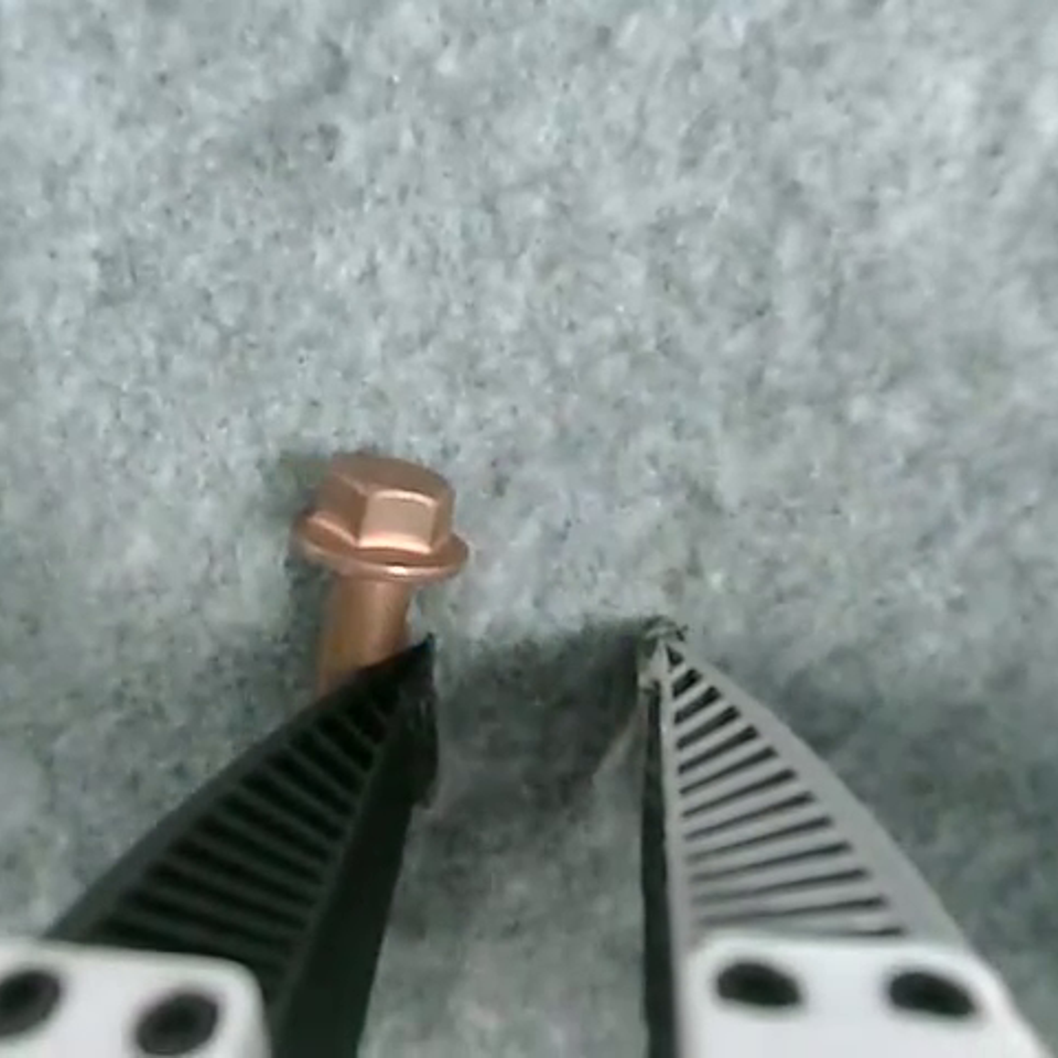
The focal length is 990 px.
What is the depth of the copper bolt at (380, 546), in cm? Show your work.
True size ~ 2.3 cm
Endpoints: (366, 456), (397, 652)
Size in the image = sqrt((397 - 366)**2 + (652 - 456)**2) = 198 px
Distance = focal length * true size / size in the image = 990 * 2.3 / 198 = 11.5 cm
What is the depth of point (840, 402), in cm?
11.1
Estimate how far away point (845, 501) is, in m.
0.113
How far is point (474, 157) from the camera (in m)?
0.111
